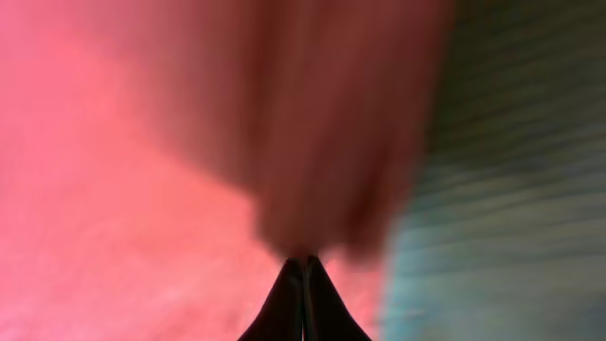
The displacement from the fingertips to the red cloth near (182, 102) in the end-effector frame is 0.036 m to the left, 0.051 m up and 0.022 m forward.
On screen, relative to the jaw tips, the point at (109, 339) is lower.
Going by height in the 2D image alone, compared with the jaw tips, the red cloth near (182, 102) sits higher.
